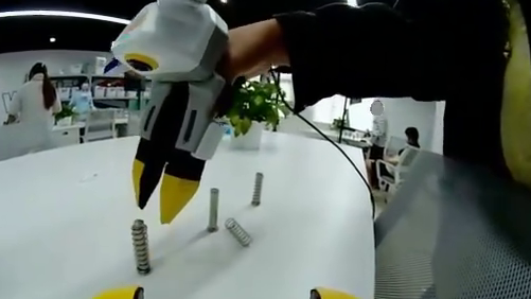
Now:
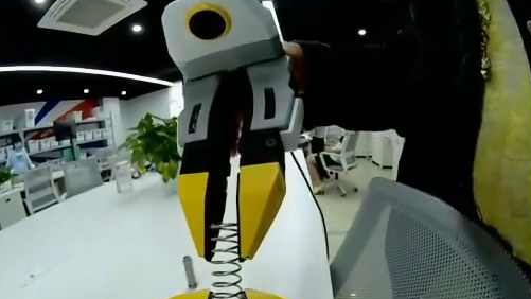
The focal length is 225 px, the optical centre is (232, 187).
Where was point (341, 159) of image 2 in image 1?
[395, 172]
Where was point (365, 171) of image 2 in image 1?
hidden
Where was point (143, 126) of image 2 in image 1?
hidden
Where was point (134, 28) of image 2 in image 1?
out of view
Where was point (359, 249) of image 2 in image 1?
[402, 208]
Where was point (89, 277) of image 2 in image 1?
hidden
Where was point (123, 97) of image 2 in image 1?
hidden
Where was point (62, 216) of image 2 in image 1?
[128, 145]
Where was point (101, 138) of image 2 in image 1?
hidden
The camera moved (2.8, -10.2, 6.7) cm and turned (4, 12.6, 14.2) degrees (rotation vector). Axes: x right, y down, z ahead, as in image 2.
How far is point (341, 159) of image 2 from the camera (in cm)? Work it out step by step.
Match in image 1: (395, 172)
Lens distortion: too large to triangulate
Estimated depth ≈ 277.5 cm
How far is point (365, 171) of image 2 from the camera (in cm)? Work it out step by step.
Match in image 1: hidden, so can't triangulate
Estimated depth ≈ 418.7 cm
